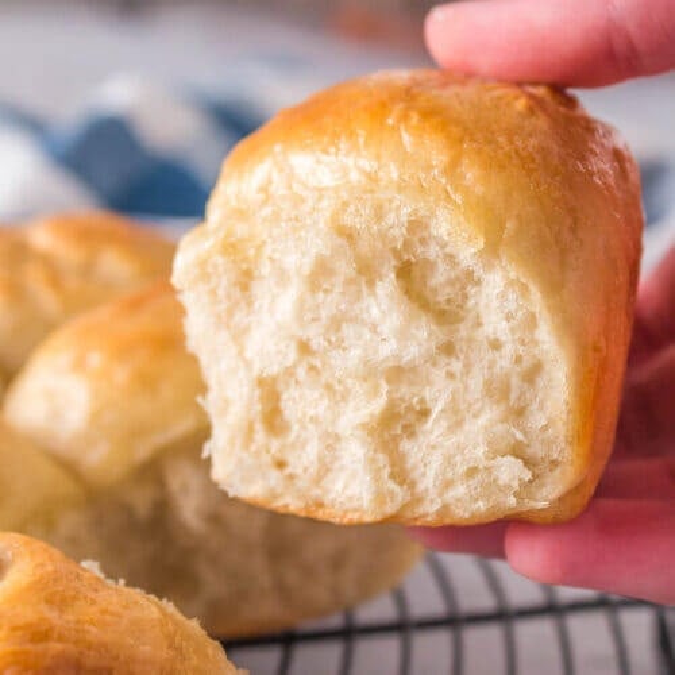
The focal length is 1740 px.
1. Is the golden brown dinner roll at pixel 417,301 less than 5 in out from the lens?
No
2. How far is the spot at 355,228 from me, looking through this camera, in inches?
Approximately 10.8 in
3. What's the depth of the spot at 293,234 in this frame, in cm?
Approximately 28.1 cm
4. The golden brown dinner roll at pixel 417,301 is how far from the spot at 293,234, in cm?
Approximately 2.3 cm
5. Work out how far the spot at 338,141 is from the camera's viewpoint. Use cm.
Approximately 27.5 cm
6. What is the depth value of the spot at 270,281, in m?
Approximately 0.288 m
